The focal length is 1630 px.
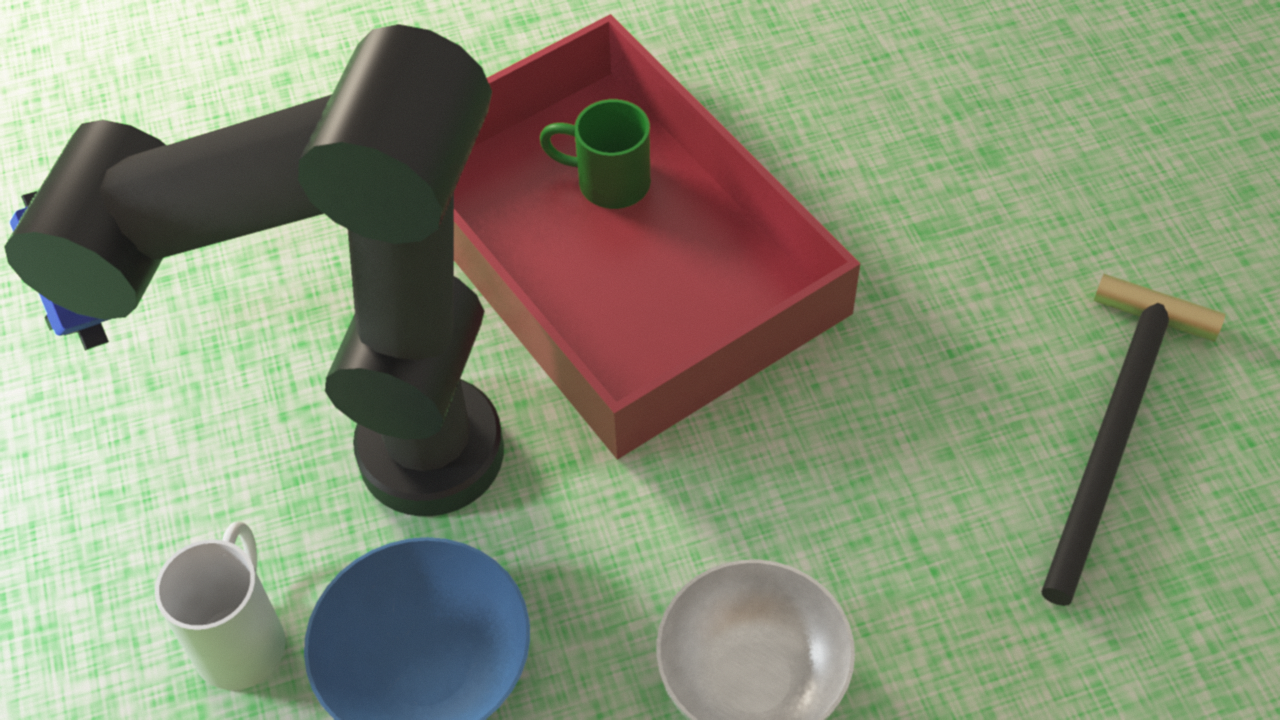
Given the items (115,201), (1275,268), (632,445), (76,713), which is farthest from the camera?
(1275,268)

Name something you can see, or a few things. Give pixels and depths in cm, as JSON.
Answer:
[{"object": "mug", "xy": [212, 596], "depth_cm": 129.2}]

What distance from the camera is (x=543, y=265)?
1.506 metres

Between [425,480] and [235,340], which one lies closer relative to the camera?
[425,480]

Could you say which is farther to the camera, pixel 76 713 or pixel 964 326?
pixel 964 326

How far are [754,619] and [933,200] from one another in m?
0.474

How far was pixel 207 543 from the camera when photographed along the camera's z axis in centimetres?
122.8

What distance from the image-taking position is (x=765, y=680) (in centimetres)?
127.1

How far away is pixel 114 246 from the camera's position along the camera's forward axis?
109.1cm

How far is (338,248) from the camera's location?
152.7 cm

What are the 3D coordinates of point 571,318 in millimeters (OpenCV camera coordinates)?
(-62, -38, 1472)

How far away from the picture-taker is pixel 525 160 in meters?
1.579

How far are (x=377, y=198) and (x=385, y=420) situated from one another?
281 millimetres

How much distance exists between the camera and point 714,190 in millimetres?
1552

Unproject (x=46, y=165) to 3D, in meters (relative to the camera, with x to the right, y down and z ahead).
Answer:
(-0.580, -0.190, 1.592)

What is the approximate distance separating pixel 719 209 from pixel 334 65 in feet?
1.426

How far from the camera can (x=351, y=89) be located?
101.6cm

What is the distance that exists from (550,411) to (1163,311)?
54.7cm
